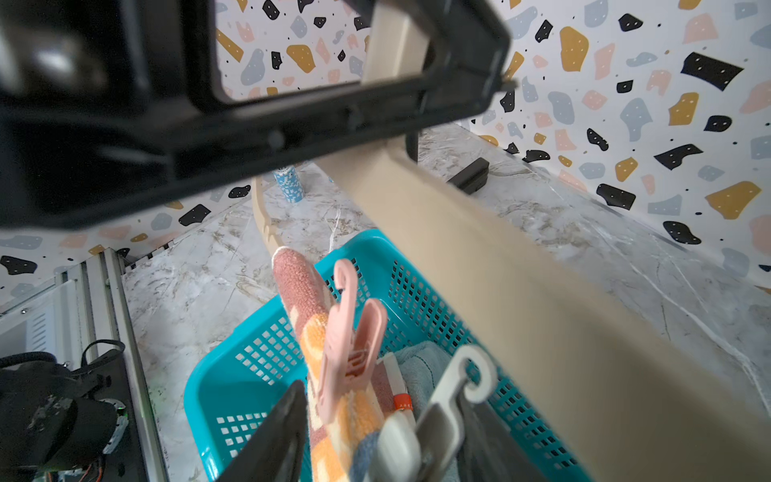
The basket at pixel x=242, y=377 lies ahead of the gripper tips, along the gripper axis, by 141 millimeters.
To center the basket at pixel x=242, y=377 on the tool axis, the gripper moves 155 millimeters left and 174 millimeters down.
